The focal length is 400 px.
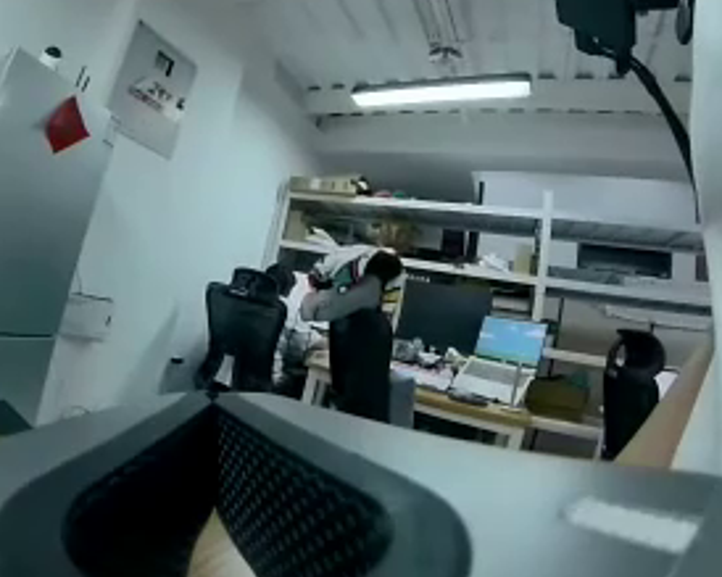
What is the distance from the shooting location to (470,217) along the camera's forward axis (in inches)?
120.81

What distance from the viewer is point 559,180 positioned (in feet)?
14.301

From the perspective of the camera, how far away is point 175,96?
69.79 inches

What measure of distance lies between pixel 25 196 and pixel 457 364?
2240 millimetres

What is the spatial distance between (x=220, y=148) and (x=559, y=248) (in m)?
3.752

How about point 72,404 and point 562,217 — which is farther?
point 562,217

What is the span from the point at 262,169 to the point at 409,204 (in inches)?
45.97

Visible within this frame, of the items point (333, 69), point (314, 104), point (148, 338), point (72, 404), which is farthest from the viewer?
point (314, 104)

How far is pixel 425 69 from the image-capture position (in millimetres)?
3004

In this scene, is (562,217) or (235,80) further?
(562,217)

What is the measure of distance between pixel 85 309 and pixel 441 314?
195.6 centimetres

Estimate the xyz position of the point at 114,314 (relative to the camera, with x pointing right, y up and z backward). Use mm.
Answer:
(-1181, -176, -1714)

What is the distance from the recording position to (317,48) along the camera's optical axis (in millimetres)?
2839

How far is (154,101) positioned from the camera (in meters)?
1.640

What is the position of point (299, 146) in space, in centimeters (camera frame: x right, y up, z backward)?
(-52.2, 131.2, -353.3)

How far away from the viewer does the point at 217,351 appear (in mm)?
2173

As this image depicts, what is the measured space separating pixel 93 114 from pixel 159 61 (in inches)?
32.95

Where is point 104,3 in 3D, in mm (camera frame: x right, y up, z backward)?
(-1194, 1436, -1362)

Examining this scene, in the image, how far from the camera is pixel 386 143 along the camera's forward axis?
375.2 centimetres

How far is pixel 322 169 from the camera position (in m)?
4.241

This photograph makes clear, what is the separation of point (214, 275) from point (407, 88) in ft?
5.950

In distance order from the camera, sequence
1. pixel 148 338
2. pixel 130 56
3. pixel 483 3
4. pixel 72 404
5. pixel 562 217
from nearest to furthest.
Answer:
pixel 130 56
pixel 72 404
pixel 148 338
pixel 483 3
pixel 562 217

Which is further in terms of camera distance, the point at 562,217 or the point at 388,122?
the point at 388,122
